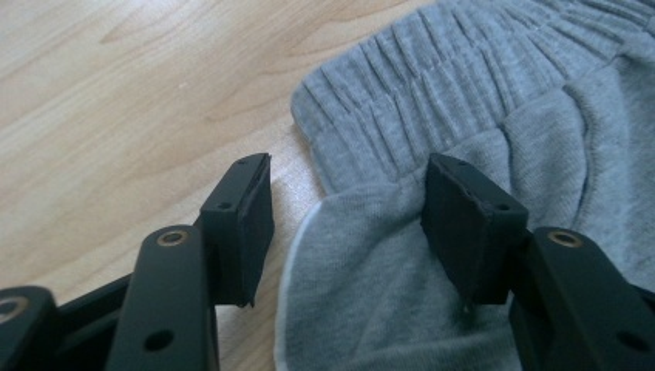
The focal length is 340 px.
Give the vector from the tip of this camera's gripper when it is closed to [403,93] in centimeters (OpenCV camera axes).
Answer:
(2.0, -2.5, 0.0)

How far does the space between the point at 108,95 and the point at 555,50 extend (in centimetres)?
16.0

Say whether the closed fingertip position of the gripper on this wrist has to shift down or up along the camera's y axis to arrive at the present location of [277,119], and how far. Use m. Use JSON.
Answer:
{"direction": "up", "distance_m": 0.019}

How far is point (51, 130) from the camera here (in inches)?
4.71

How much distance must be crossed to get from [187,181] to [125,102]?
40 mm

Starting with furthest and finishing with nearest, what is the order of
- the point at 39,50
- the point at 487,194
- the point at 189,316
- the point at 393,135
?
the point at 39,50, the point at 393,135, the point at 487,194, the point at 189,316

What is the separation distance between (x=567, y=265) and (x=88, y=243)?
0.430 ft

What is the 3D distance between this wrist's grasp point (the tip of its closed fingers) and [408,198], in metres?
0.023

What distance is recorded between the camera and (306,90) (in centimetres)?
10.9

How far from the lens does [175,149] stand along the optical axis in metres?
0.118

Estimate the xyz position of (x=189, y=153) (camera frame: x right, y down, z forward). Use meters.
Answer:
(-0.049, -0.011, 0.118)

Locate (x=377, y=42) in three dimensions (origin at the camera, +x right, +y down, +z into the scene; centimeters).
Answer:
(1.7, -4.8, 11.2)

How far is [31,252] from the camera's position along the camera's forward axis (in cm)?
10.7

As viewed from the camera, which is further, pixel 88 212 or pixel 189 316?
pixel 88 212

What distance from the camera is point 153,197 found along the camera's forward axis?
113 millimetres

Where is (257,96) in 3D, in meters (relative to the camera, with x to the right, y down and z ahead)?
(-0.026, -0.033, 0.124)

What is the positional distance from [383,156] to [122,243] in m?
0.089

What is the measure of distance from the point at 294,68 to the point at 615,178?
0.111 meters

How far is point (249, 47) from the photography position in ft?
0.429

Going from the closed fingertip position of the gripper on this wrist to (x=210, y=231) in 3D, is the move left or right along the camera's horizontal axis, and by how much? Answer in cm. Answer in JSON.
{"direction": "left", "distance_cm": 3.0}

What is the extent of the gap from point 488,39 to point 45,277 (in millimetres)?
165

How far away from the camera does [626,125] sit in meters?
0.104

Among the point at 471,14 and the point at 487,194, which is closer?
the point at 487,194

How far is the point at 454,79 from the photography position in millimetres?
108

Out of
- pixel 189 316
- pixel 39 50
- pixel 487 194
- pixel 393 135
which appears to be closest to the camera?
pixel 189 316

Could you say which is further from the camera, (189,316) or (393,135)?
(393,135)

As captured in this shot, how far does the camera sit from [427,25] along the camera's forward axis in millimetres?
114
